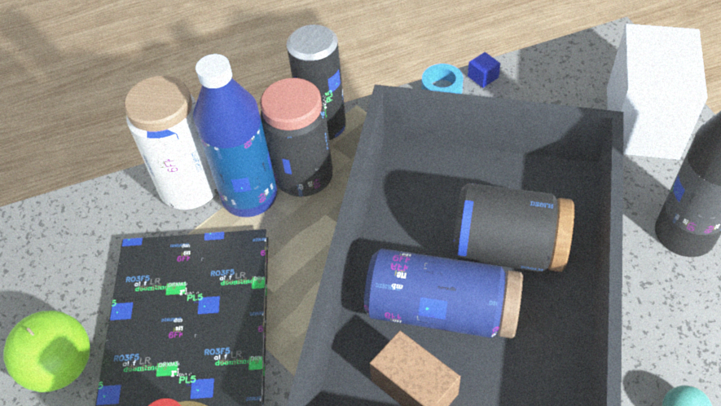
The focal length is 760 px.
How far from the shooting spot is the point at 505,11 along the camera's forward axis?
78.79 inches

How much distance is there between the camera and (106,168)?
1753 millimetres

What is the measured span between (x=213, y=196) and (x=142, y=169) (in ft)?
0.331

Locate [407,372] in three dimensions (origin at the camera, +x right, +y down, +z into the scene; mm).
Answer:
(41, 146, 653)

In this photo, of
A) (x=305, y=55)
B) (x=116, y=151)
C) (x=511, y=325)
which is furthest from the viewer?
(x=116, y=151)

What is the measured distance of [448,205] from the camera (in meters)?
0.807

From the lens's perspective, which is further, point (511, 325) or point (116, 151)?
point (116, 151)

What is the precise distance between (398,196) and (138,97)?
0.286m

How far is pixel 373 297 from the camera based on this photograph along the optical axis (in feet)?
2.247

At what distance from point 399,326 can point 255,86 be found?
1.264 m

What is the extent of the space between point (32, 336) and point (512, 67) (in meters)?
0.612

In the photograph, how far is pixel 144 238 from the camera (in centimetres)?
78.6

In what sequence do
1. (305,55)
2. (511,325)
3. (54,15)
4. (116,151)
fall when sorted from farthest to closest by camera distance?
(54,15), (116,151), (305,55), (511,325)

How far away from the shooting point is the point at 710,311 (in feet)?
2.366

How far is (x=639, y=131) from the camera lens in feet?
2.647

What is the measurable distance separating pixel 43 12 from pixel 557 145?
1748mm

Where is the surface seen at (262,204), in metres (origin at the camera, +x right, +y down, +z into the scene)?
(-0.104, 0.001, 0.807)

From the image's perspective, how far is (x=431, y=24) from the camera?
198.7 cm

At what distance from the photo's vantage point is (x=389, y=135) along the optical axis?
2.836ft

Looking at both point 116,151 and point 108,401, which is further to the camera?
point 116,151

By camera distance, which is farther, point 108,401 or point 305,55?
point 305,55

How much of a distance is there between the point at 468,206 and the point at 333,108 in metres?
0.207

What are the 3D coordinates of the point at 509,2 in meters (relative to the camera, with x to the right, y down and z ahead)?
(0.397, -0.533, 2.020)
